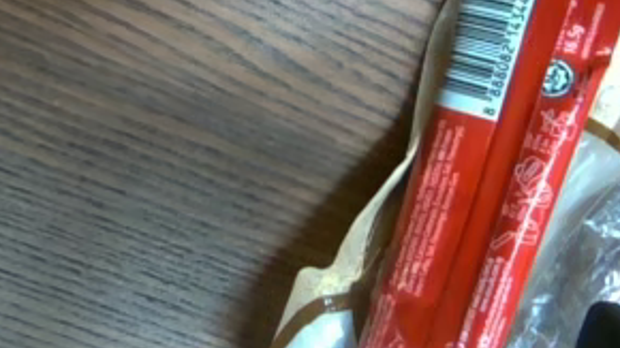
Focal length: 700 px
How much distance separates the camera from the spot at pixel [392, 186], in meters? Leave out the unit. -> 0.171
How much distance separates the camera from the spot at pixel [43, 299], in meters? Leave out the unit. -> 0.172
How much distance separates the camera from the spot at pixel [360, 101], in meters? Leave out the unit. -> 0.171
